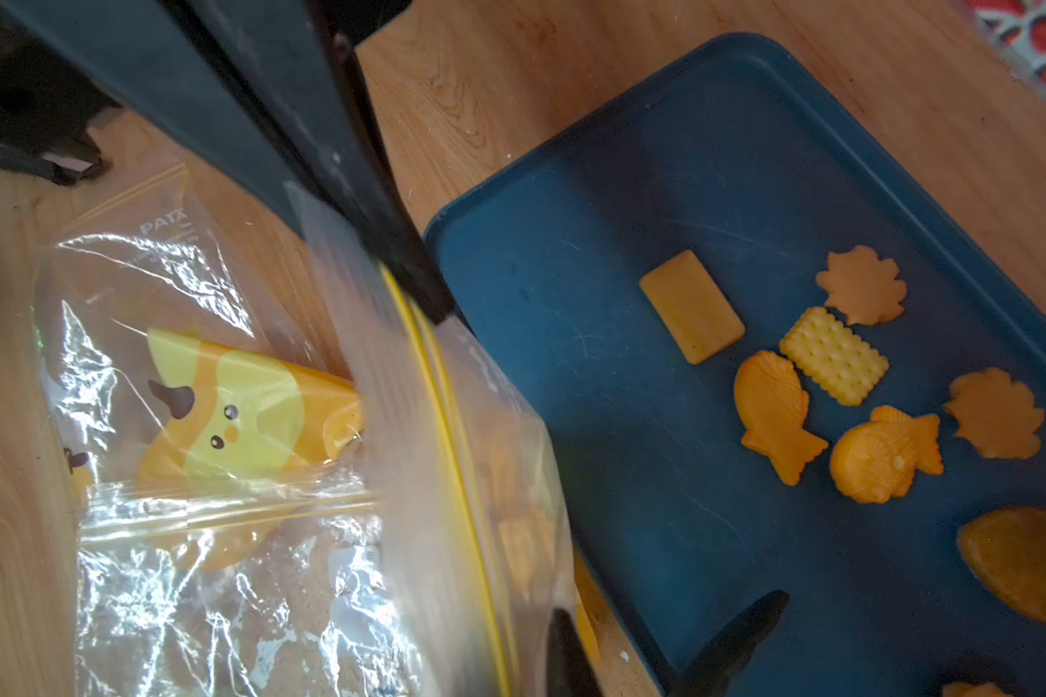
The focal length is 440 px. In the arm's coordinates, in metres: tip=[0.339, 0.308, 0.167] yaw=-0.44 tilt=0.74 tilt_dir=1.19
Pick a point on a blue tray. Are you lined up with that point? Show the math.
Blue tray: pixel (728, 166)
Going straight down, the gripper lands at: (527, 637)
Error right in the picture ≈ 0.118 m
Error up in the picture ≈ 0.223 m
Picture right, in the arm's axes = (cos(yaw), sin(yaw)) = (cos(-0.44), sin(-0.44)) = (0.905, -0.426)
Picture up, in the arm's axes = (-sin(yaw), cos(yaw)) = (0.426, 0.905)
Move = error right × picture right + error up × picture up = 0.118 × (0.905, -0.426) + 0.223 × (0.426, 0.905) = (0.202, 0.152) m
Target = tip + move = (0.339, 0.308) + (0.202, 0.152) = (0.541, 0.460) m
Distance to move = √(0.202² + 0.152²) = 0.253 m
Lined up (within 0.02 m)? 0.253 ≥ 0.02, so no
